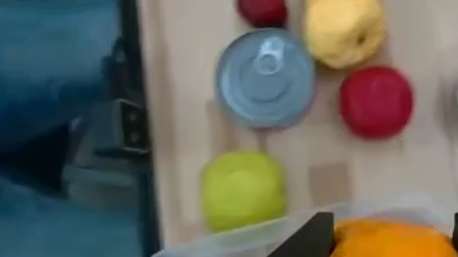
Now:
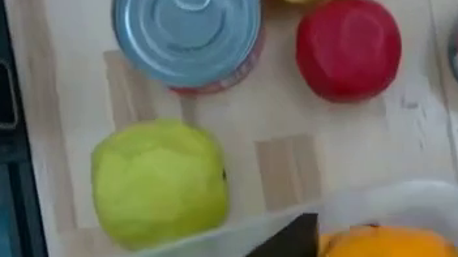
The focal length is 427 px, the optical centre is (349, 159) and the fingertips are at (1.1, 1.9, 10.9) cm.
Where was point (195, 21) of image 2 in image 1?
[269, 82]
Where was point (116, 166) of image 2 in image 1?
[217, 179]
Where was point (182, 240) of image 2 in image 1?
[247, 227]
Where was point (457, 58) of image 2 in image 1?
[457, 108]
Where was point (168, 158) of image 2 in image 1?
[248, 177]
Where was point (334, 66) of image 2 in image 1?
[364, 115]
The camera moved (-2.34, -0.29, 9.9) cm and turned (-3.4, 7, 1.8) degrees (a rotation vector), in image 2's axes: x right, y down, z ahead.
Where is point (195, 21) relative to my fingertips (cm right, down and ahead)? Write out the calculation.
Same point in image 1: (269, 82)
Lens distortion: small
Without the rotation = (269, 82) rotated by (3.4, -7, -1.8) degrees = (209, 56)
Disparity in y = 56 − 21 = 35 px
Pixels from centre = 56 − 159 = -103 px
Depth = (focal length × move down − pixels from centre × move ahead) / disparity = (427 × (-0.29) − (-103) × 9.9) / 35 = (-123.83 − (-1019.7)) / 35 = 895.87 / 35 = 25.6 cm
Right of the camera ≈ -9.4 cm
Down from the camera ≈ -8.3 cm
Offset = (right, down, depth) − fingertips = (-9.4, -8.3, 25.6) − (1.1, 1.9, 10.9) = (-10.5, -10.2, 14.7) cm
Would closing now pinch that exact spot? no
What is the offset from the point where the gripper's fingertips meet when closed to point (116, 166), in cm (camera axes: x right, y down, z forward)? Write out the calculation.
Same point in image 1: (217, 179)
Lens distortion: small
Without the rotation = (217, 179) rotated by (3.4, -7, -1.8) degrees = (158, 159)
Disparity in x = 158 − 116 = 42 px
Pixels from centre = 158 − 349 = -191 px
Depth = (focal length × move right − pixels from centre × move ahead) / disparity = (427 × (-2.34) − (-191) × 9.9) / 42 = (-999.18 − (-1890.9)) / 42 = 891.72 / 42 = 21.2 cm
Right of the camera = (x − centre x) × depth / focal length = (116 − 349) × 21.2 / 427 = -11.6 cm
Down from the camera = (y − centre y) × depth / focal length = (166 − 159) × 21.2 / 427 = 0.3 cm
Offset = (right, down, depth) − fingertips = (-11.6, 0.3, 21.2) − (1.1, 1.9, 10.9) = (-12.7, -1.6, 10.3) cm
Would closing now pinch that exact spot? no
